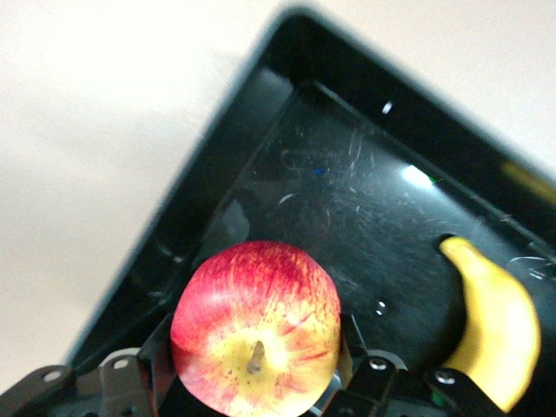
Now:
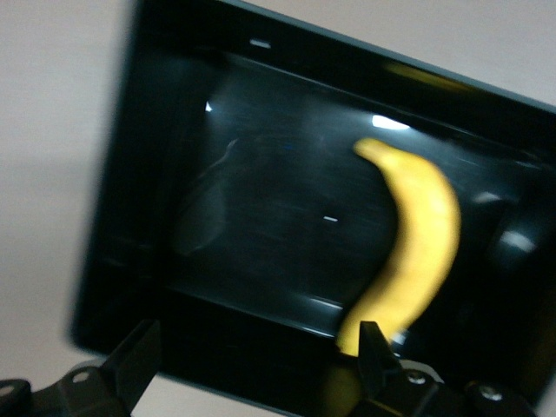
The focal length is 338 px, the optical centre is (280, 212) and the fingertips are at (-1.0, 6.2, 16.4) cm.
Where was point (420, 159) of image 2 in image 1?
[512, 278]
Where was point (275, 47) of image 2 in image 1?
[397, 113]
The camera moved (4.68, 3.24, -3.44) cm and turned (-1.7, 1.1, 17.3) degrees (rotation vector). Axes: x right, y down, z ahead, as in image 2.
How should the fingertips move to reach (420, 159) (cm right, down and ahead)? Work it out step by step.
Same point in image 1: (512, 278)
Lens distortion: small
Without the rotation = (512, 278) rotated by (1.7, -1.1, -17.3) degrees = (510, 197)
Shift in x = 510 − 420 = 90 px
Pixels from centre = 510 − 280 = 230 px
Depth = (focal length × move right − pixels from centre × move ahead) / shift = (338 × 4.68 − 230 × (-3.44)) / 90 = (1581.84 − (-791.2)) / 90 = 2373.04 / 90 = 26.4 cm
Right of the camera = (x − centre x) × depth / focal length = (420 − 280) × 26.4 / 338 = 10.9 cm
Down from the camera = (y − centre y) × depth / focal length = (159 − 212) × 26.4 / 338 = -4.1 cm
From the fingertips = (right, down, depth) − fingertips = (10.9, -4.1, 26.4) − (-1.0, 6.2, 16.4) = (11.9, -10.3, 10.0) cm
Between the fingers? no
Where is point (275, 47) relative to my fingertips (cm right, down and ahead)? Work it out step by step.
Same point in image 1: (397, 113)
Lens distortion: small
Without the rotation = (397, 113) rotated by (1.7, -1.1, -17.3) degrees = (355, 73)
Shift in x = 355 − 275 = 80 px
Pixels from centre = 355 − 280 = 75 px
Depth = (focal length × move right − pixels from centre × move ahead) / shift = (338 × 4.68 − 75 × (-3.44)) / 80 = (1581.84 − (-258)) / 80 = 1839.84 / 80 = 23.0 cm
Right of the camera = (x − centre x) × depth / focal length = (275 − 280) × 23.0 / 338 = -0.3 cm
Down from the camera = (y − centre y) × depth / focal length = (47 − 212) × 23.0 / 338 = -11.2 cm
From the fingertips = (right, down, depth) − fingertips = (-0.3, -11.2, 23.0) − (-1.0, 6.2, 16.4) = (0.7, -17.4, 6.6) cm
Between the fingers? no
